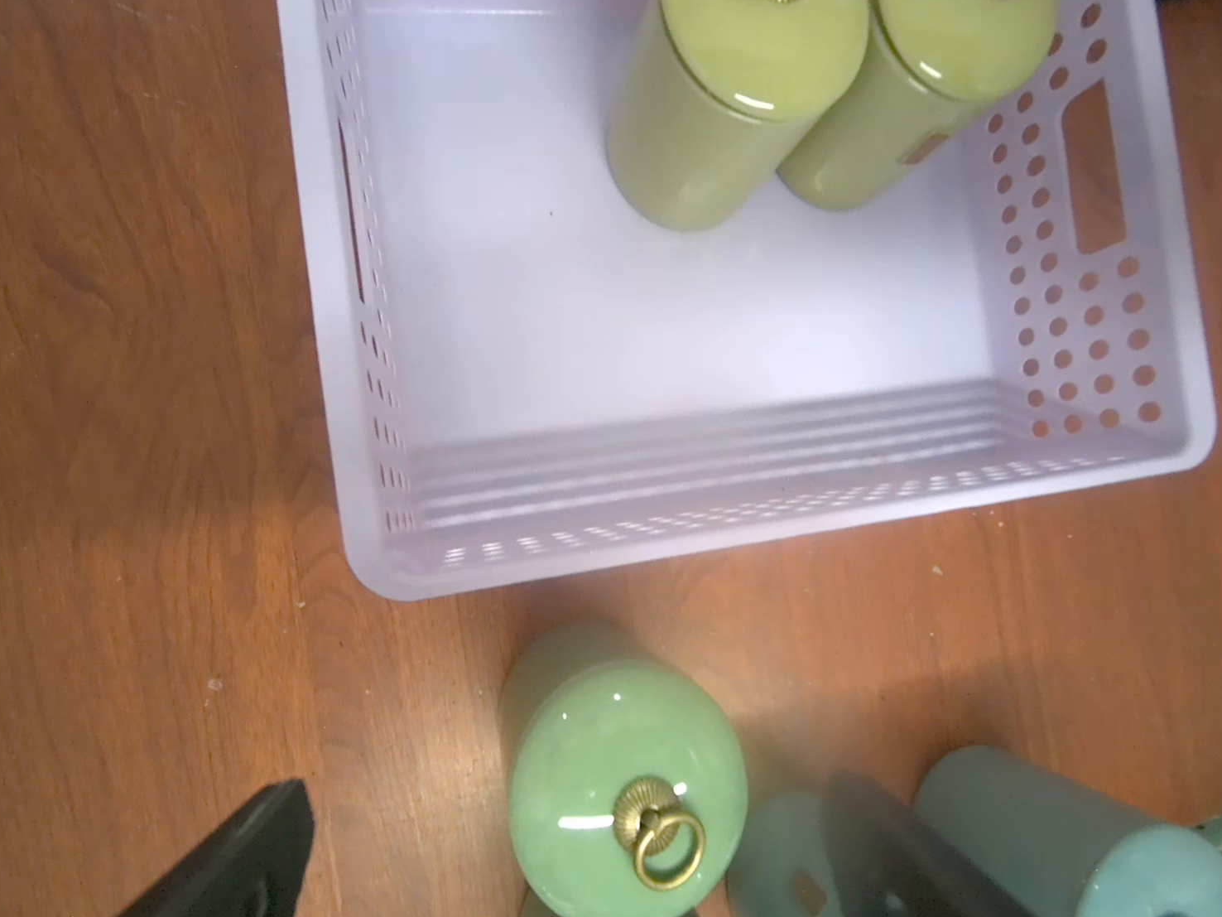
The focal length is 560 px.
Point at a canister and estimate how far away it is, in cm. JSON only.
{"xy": [752, 41], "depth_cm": 19.2}
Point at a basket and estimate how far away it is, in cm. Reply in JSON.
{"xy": [603, 389], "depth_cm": 26.9}
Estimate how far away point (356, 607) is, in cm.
24.7
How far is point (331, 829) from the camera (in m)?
0.240
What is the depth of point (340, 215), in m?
0.175
